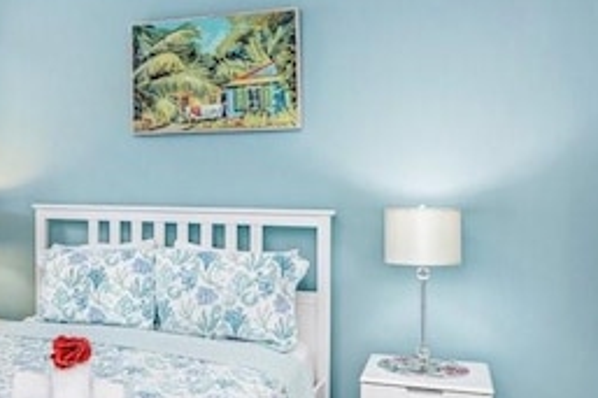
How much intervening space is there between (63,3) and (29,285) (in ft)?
5.24

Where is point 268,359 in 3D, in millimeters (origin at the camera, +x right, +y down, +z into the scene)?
(-135, 638, 3122)

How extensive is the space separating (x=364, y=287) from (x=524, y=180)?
827mm

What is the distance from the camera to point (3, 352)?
9.94 ft

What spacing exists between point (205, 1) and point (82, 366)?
88.6 inches

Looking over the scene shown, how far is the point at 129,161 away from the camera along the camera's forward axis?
4.00 metres

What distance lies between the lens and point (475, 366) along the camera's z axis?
11.4ft

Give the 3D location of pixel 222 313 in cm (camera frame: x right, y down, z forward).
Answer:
(-35, 50, 338)

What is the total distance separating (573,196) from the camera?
3507 millimetres

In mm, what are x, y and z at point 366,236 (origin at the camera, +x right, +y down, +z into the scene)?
(287, 169, 3692)

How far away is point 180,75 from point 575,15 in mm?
1774

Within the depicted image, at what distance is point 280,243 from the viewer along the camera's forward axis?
12.4ft

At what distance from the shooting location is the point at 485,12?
357cm

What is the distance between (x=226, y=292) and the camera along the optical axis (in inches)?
134

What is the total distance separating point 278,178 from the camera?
3.80 meters

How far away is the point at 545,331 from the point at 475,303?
29cm

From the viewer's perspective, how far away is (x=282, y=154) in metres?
3.79

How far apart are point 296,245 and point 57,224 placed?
4.44ft
